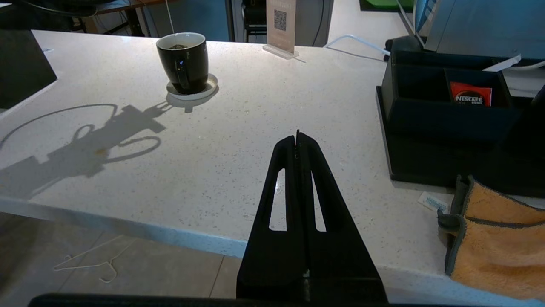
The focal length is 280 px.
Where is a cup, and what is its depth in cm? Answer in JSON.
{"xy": [184, 61], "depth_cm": 48.0}
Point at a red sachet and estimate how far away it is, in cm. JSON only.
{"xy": [470, 94], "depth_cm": 43.6}
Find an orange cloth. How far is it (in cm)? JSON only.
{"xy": [493, 238], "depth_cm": 26.9}
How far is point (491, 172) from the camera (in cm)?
37.4
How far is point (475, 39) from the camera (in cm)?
58.7
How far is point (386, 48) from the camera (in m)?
0.652
